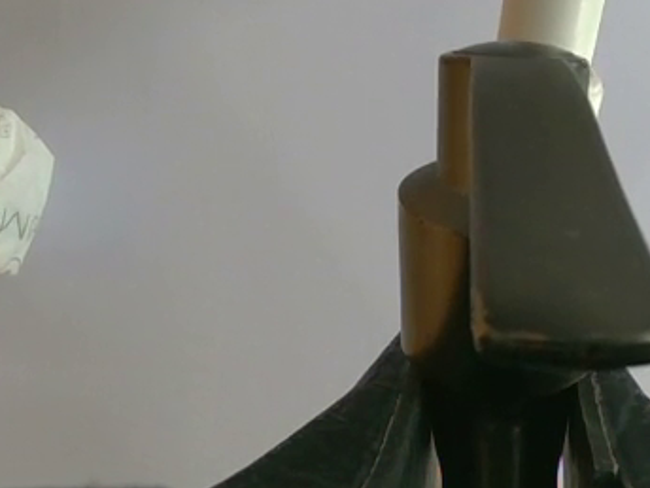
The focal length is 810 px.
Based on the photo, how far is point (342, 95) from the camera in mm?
632

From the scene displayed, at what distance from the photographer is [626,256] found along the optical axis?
0.089m

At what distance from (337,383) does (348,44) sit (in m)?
0.265

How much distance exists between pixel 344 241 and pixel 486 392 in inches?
21.17

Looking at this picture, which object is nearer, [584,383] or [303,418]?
[584,383]

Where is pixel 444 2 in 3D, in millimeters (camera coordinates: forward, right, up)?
(620, 93, 186)

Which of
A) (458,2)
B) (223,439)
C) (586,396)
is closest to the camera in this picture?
(586,396)

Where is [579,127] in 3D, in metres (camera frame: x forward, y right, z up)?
(0.110, 0.036, 0.017)

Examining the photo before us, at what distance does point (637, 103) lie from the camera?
620mm

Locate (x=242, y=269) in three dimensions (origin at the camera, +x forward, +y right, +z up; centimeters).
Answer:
(65.1, -5.9, -2.0)

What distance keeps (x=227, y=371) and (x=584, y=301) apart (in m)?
0.592

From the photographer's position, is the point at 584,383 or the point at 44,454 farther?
the point at 44,454

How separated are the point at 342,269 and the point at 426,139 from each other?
0.121 meters

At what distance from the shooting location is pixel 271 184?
64.3 centimetres

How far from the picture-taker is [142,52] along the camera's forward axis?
63.5 centimetres

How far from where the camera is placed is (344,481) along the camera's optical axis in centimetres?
7.9

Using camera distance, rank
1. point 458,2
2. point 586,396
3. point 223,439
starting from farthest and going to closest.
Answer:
1. point 223,439
2. point 458,2
3. point 586,396

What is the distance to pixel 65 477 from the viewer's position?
674 millimetres

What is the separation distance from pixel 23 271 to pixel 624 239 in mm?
619

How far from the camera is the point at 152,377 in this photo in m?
0.664

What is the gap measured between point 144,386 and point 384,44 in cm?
32.1

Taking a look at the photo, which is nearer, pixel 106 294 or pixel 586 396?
pixel 586 396

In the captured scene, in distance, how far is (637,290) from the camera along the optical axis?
8.5 centimetres
